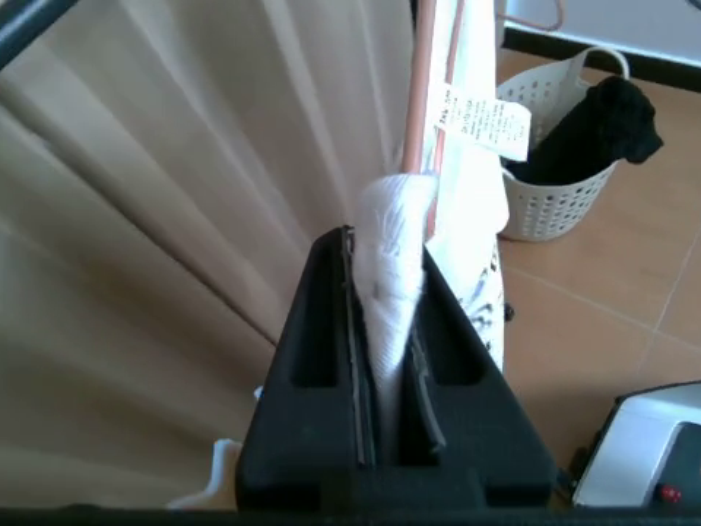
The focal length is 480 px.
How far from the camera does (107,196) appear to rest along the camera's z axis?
662 millimetres

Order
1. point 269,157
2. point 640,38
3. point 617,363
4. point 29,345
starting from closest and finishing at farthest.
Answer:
point 29,345
point 269,157
point 617,363
point 640,38

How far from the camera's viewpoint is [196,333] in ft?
3.247

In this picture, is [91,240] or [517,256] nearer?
[91,240]

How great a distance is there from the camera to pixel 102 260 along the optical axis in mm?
726

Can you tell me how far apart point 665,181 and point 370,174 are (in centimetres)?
87.9

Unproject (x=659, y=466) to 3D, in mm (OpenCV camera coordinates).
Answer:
(580, 383, 905)

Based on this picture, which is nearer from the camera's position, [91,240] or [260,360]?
[91,240]

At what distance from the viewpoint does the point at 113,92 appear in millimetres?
636

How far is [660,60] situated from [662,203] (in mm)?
497

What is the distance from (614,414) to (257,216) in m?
0.827

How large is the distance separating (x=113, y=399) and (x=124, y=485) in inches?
11.20

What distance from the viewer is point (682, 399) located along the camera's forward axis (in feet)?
3.088

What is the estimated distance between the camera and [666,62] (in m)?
1.531

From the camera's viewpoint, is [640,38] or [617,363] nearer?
[617,363]

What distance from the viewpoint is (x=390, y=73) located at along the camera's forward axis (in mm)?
1243

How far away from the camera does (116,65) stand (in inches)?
24.33

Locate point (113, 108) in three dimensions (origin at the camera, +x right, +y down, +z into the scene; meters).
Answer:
(-0.330, -0.215, 0.645)

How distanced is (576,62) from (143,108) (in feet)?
3.642

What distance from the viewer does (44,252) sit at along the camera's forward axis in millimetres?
659

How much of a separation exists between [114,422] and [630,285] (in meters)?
1.312

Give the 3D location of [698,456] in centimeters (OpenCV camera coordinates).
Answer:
(66.8, 37.2, 92.7)

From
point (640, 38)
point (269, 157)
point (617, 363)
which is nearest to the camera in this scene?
point (269, 157)
